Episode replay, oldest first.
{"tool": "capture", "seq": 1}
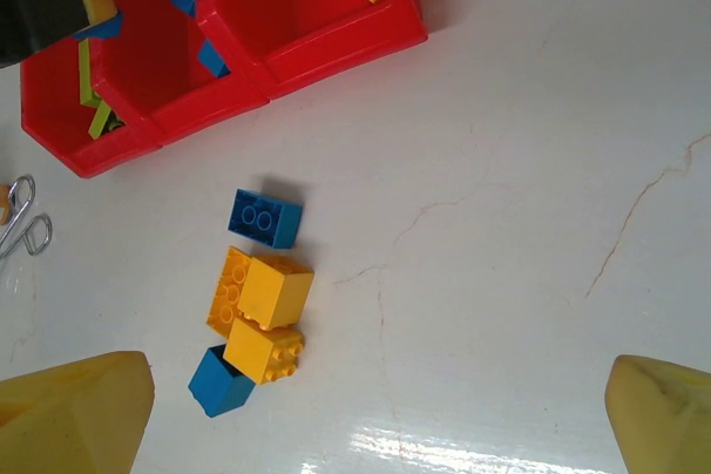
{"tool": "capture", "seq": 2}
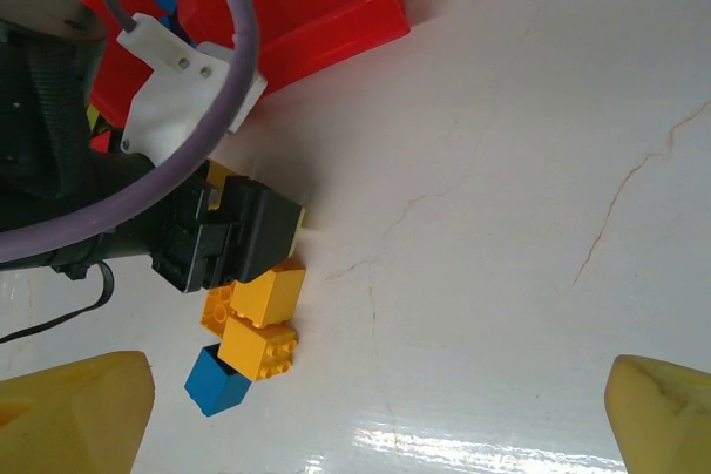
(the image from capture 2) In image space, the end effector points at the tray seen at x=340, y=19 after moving up.
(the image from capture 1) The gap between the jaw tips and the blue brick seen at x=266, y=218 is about 24.7cm.
